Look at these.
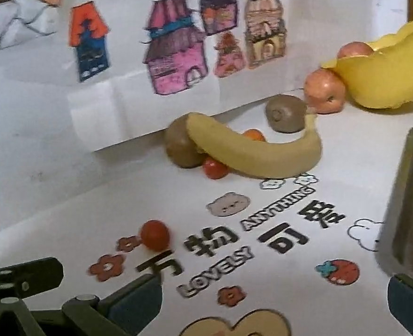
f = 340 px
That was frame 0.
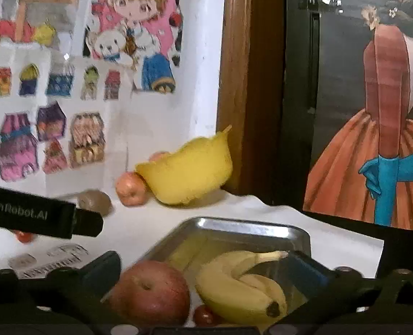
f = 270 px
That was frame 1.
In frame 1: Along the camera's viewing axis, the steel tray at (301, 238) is 15 in out.
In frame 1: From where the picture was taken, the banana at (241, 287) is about 7 in away.
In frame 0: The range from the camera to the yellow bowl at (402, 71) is 16 in.
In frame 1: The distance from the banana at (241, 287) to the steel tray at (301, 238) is 9 in.
